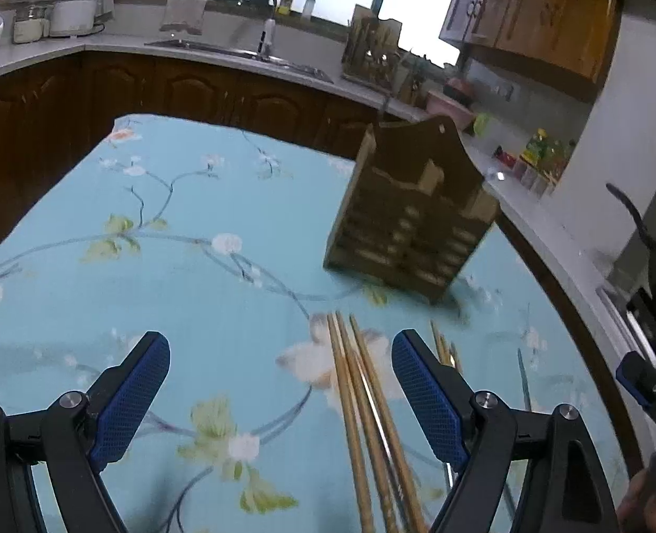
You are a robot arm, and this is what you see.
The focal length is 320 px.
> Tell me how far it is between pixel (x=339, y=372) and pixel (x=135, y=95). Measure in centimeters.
About 133.2 cm, straight-line.
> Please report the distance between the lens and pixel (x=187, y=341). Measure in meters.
0.217 m.
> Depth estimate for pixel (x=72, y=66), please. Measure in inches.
It's roughly 31.8 in from the lens.
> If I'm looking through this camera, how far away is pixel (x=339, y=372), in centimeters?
It's roughly 25.0 cm from the lens.
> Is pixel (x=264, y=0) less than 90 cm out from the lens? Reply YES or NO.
NO
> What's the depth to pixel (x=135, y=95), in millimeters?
Pixel (x=135, y=95) sits about 1012 mm away.
